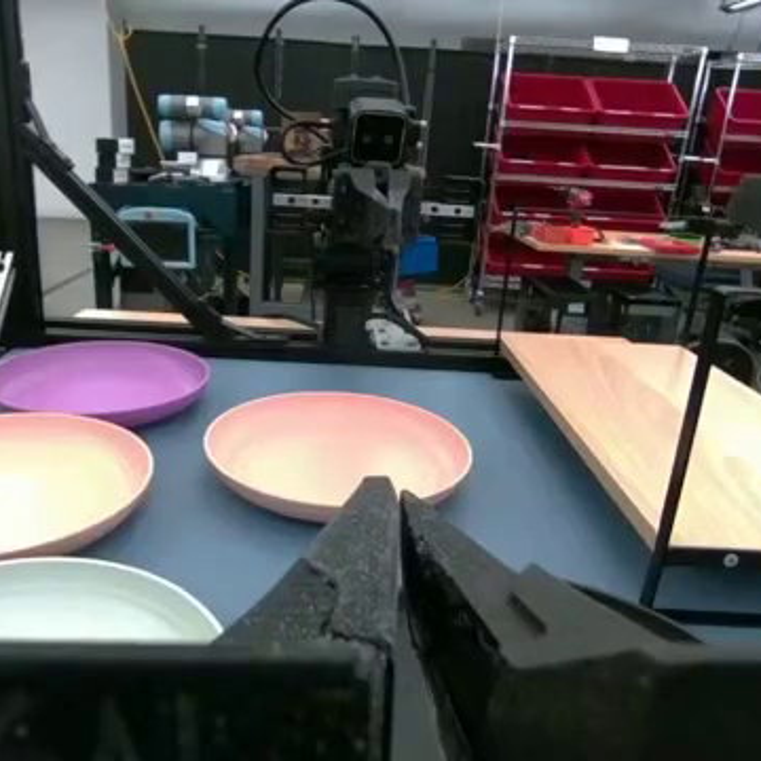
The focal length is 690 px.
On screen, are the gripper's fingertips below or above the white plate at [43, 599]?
In the image, the gripper's fingertips are above the white plate at [43, 599].
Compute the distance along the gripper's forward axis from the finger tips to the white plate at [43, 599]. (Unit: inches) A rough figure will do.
About 7 in, forward only.
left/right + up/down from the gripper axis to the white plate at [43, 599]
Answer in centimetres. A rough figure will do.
The alignment correction needed for the white plate at [43, 599] in the gripper's frame is 15 cm left and 16 cm down.
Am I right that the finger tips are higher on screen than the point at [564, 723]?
Yes.
